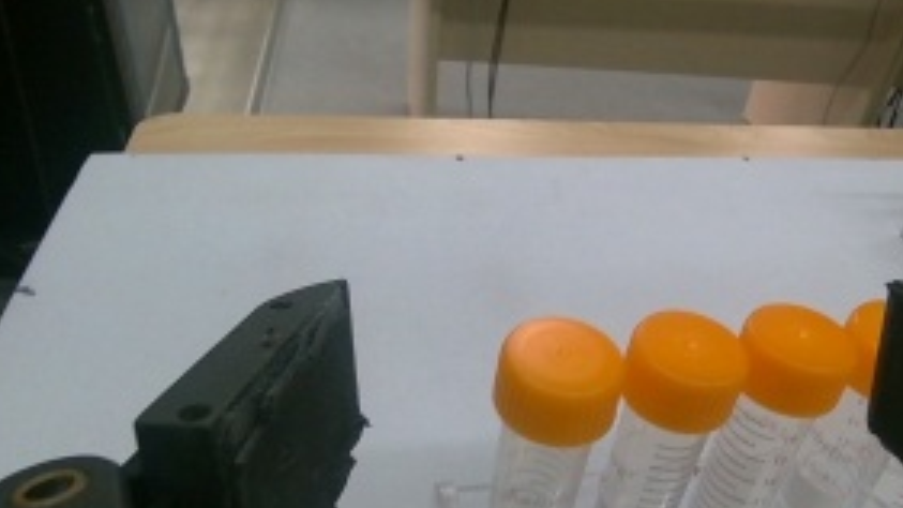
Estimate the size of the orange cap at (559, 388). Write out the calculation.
Actual size ~ 2.1 cm
Edge pixels: (559, 319), (559, 445)
Apparent size = 445 - 319 = 126 px
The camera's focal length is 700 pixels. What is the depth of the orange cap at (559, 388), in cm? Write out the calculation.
Depth = focal length * actual size / apparent size = 700 * 2.1 / 126 = 11.7 cm
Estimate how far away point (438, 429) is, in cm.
25.6
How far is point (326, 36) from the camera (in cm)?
259.4
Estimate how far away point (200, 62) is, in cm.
224.7
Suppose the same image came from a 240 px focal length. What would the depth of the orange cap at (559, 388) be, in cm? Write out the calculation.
Depth = focal length * actual size / apparent size = 240 * 2.1 / 126 = 4.0 cm
